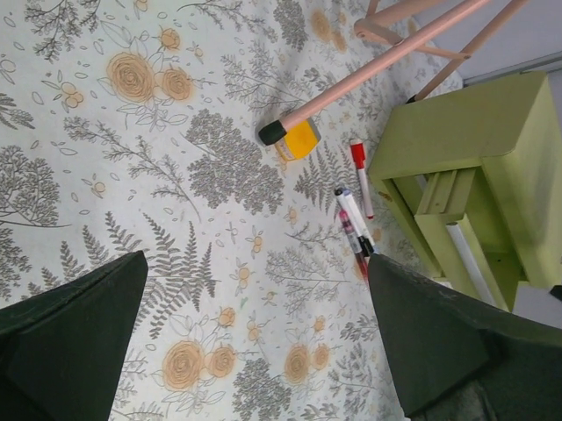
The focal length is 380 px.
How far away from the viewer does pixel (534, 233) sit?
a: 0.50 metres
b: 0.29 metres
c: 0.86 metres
a
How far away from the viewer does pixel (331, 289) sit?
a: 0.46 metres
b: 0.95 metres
a
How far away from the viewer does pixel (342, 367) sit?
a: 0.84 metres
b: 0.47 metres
b
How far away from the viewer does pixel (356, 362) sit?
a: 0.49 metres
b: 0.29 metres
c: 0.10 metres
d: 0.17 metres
a
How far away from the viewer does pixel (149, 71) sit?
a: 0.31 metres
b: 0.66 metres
a
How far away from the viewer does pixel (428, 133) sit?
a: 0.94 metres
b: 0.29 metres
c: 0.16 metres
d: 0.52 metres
d
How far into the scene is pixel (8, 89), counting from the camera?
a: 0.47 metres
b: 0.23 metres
b
